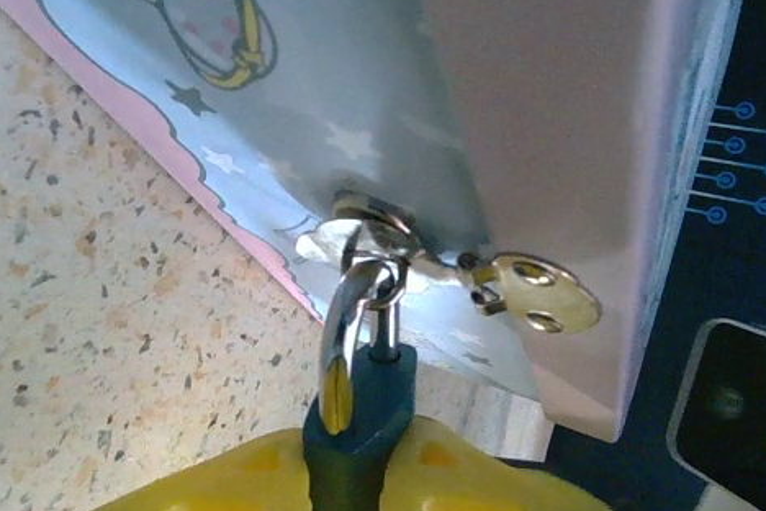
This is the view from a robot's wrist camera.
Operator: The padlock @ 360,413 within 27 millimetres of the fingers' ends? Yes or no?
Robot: yes
